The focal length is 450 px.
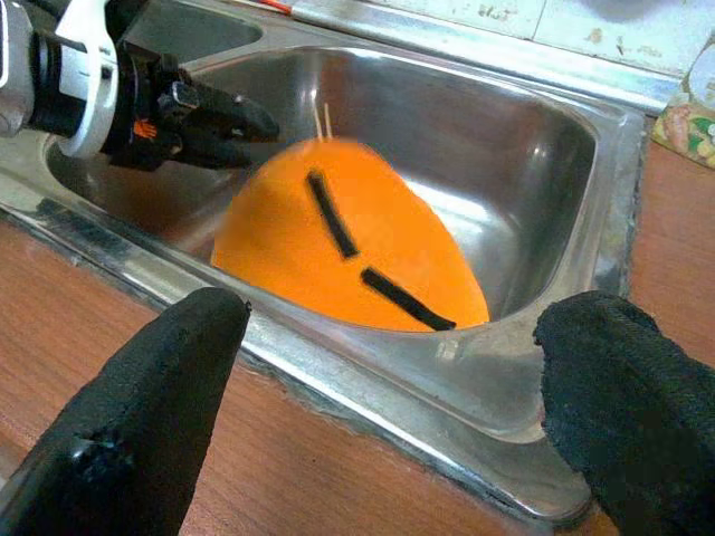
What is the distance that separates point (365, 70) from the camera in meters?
0.511

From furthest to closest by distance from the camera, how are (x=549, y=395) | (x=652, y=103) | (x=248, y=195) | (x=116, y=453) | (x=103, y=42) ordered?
(x=652, y=103)
(x=248, y=195)
(x=103, y=42)
(x=549, y=395)
(x=116, y=453)

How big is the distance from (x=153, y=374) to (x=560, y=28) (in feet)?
1.828

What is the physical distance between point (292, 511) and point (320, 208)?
0.241 m

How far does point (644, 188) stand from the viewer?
32.7 cm

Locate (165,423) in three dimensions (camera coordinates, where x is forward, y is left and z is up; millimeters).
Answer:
(67, 29, -24)

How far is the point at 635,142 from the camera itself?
0.376m

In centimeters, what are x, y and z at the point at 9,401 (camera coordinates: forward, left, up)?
(15.0, 11.7, -4.7)

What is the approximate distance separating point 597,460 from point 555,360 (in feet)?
0.065

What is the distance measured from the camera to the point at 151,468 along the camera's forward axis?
6.3 cm

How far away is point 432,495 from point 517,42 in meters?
0.509

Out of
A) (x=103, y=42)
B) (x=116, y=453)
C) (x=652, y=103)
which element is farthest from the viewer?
(x=652, y=103)

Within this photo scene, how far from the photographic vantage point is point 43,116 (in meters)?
0.211

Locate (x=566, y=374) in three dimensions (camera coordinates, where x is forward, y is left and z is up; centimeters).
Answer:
(8.7, -4.1, -2.2)

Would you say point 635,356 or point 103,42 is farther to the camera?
point 103,42

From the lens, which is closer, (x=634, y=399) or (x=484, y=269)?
(x=634, y=399)

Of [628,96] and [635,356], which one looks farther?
[628,96]

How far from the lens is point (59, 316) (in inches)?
6.94

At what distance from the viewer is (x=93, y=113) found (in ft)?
0.709

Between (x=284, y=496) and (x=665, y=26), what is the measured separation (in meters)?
0.538

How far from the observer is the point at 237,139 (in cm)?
29.8

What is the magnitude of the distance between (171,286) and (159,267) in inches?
0.59

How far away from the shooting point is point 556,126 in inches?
16.59
